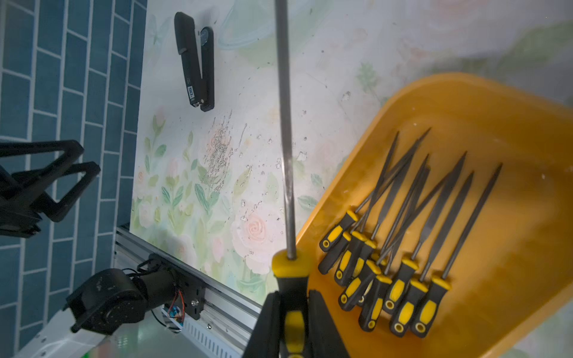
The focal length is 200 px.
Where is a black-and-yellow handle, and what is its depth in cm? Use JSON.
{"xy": [426, 310], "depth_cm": 20.0}
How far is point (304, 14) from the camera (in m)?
0.30
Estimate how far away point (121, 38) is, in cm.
54.2
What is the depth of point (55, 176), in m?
0.24
